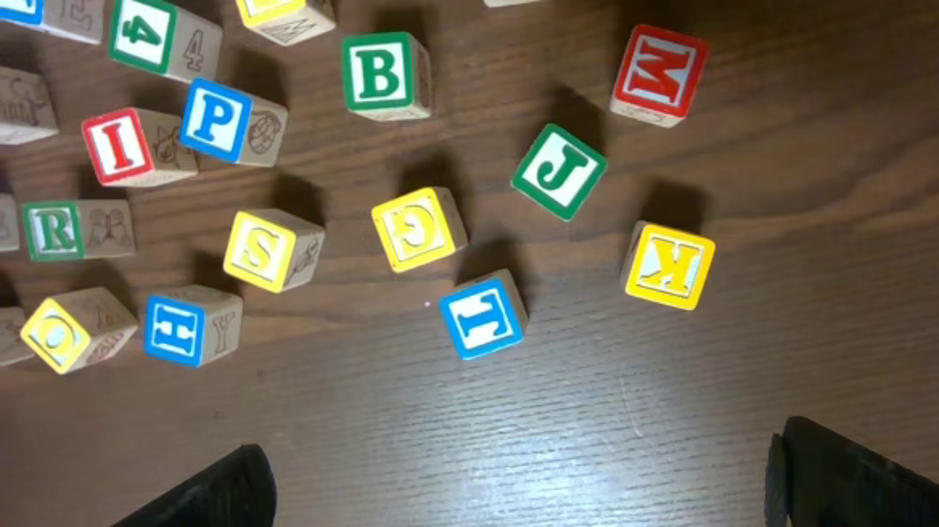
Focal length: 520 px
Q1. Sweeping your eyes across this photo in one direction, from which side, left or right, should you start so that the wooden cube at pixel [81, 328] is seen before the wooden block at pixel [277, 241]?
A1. left

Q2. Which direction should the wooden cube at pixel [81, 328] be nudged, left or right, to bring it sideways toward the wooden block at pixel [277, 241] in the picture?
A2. right

